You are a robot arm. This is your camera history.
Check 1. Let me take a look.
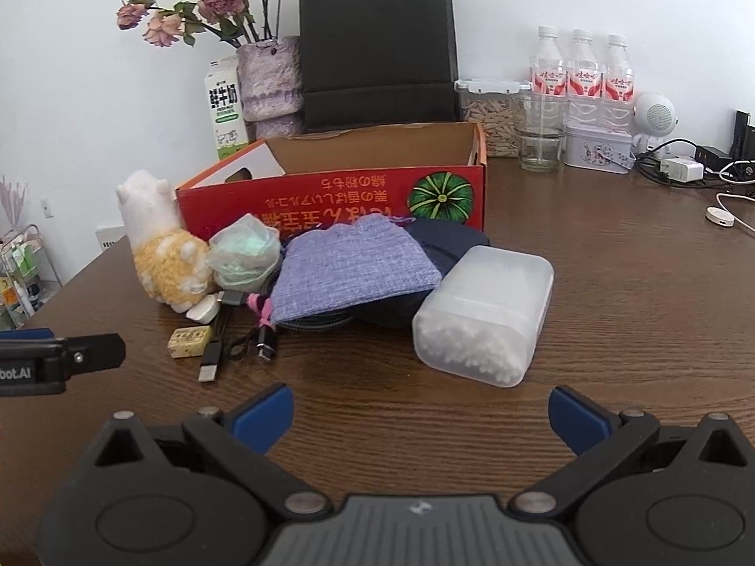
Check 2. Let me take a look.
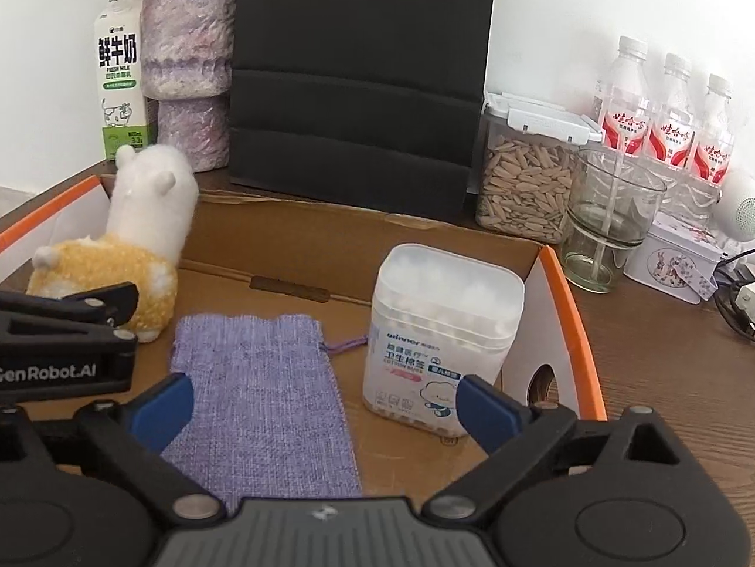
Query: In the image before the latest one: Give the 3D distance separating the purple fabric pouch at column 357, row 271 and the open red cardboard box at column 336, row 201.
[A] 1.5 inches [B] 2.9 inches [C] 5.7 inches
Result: [C]
